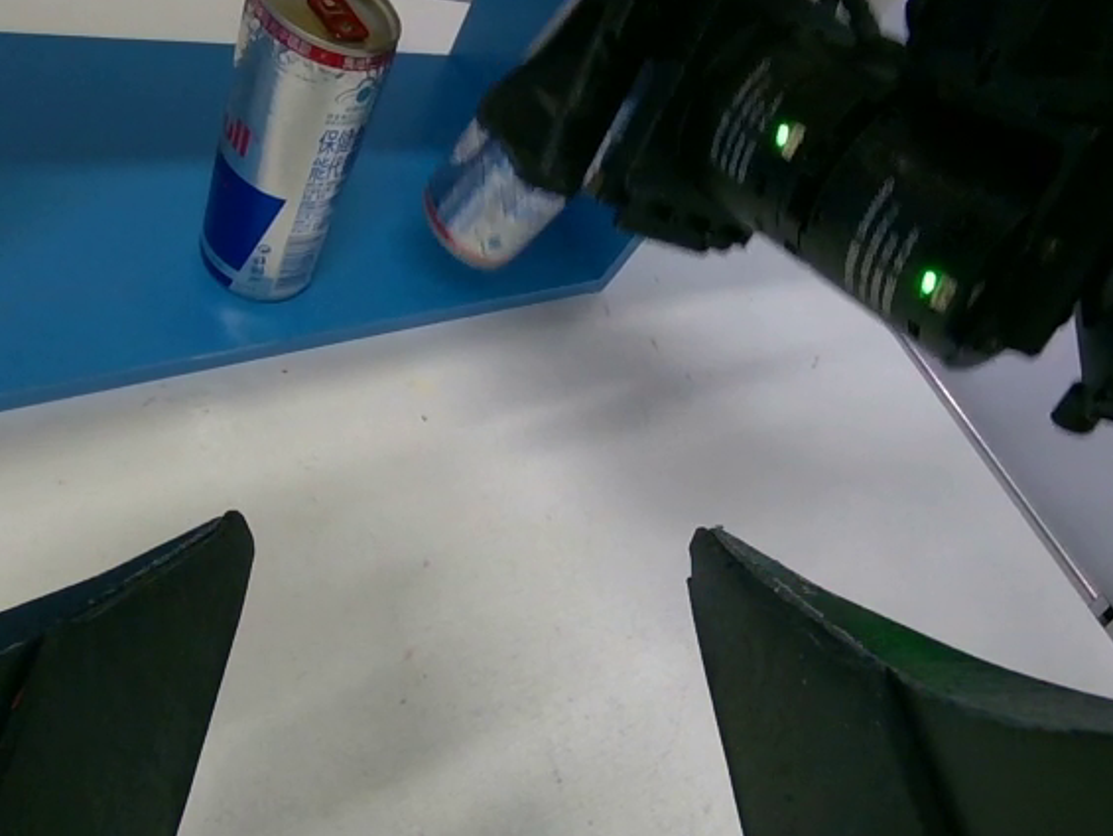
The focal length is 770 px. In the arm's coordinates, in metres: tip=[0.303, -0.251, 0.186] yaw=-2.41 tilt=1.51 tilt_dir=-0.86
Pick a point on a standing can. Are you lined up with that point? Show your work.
Standing can: pixel (294, 137)
Going straight down, the gripper lands at: (273, 748)
Offset right in the picture ≈ -0.051 m (as if seen from straight overhead; perspective puts the point's pixel right of the landing spot)
Offset up in the picture ≈ 0.179 m
Picture right, in the arm's axes = (cos(yaw), sin(yaw)) = (cos(-2.41), sin(-2.41)) = (-0.744, -0.668)
Picture up, in the arm's axes = (-sin(yaw), cos(yaw)) = (0.668, -0.744)
Move = offset right * picture right + offset up * picture up = -0.051 * (-0.744, -0.668) + 0.179 * (0.668, -0.744) = (0.158, -0.099) m
New position = tip + move = (0.303, -0.251) + (0.158, -0.099) = (0.461, -0.350) m
Length of the move = sqrt(0.158^2 + (-0.099)^2) = 0.186 m
Lined up (within 0.02 m)? 0.186 >= 0.02, so no
